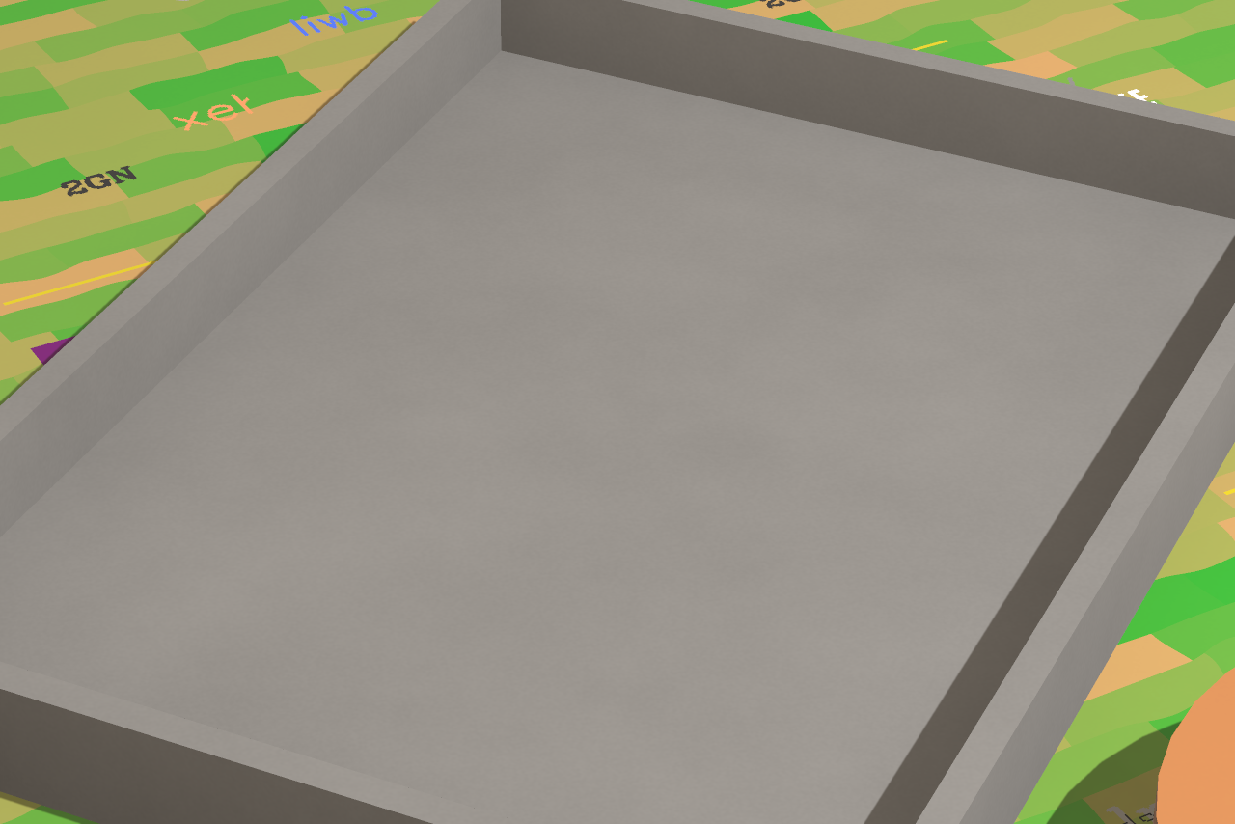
camera depth of pixel 967,716 ... 59.1 centimeters
camera depth of pixel 425,128 ... 74.6 centimeters
camera depth of pixel 37,591 ... 61.7 centimeters
camera depth of pixel 199,251 ... 67.2 centimeters
camera depth of pixel 713,345 ... 68.1 centimeters
camera depth of pixel 817,126 ... 74.8 centimeters
